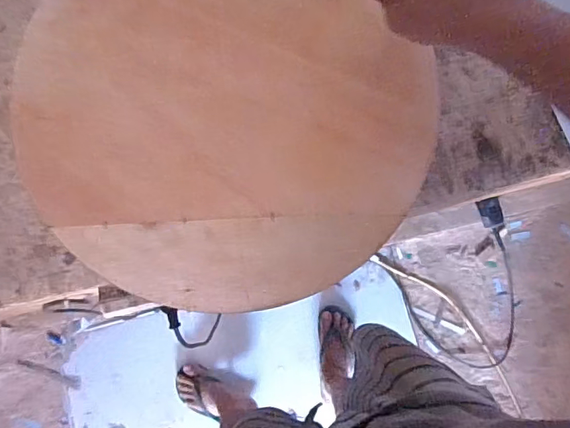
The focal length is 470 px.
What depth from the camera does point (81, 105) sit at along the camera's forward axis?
1.810 feet

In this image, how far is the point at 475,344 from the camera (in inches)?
51.27

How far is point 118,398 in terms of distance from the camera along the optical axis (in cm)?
131.1

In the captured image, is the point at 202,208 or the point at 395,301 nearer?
the point at 202,208

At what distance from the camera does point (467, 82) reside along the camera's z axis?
1.963 ft

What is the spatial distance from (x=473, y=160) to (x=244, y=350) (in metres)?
0.92

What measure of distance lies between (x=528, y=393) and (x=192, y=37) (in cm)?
129.6

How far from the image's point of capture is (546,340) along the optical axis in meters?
1.34

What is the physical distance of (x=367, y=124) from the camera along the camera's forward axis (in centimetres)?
54.2

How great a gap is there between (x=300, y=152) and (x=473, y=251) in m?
0.96

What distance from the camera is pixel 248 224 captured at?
1.744 feet

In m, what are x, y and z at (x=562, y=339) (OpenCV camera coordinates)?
(0.798, 0.360, 1.339)

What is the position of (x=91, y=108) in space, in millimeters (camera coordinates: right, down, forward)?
(-226, -123, 552)

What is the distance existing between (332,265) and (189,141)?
220mm

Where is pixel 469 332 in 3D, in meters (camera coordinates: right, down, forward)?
(0.515, 0.329, 1.310)

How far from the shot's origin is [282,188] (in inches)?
21.27

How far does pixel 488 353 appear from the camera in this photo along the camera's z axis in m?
1.30

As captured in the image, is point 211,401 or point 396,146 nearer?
point 396,146

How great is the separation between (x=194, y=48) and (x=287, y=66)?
0.12 meters

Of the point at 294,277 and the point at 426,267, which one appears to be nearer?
the point at 294,277

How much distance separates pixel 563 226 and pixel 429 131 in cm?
106.3
